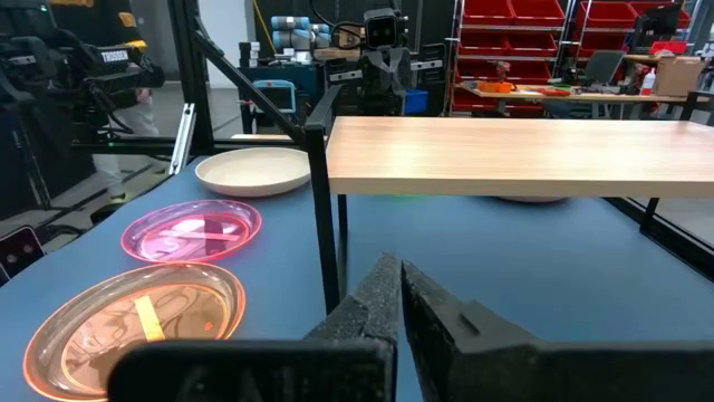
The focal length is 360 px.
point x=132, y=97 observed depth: 86.0 centimetres
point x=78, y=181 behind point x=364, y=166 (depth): 271.5 centimetres
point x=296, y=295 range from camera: 34.5 centimetres
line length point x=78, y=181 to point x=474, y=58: 379.1 centimetres
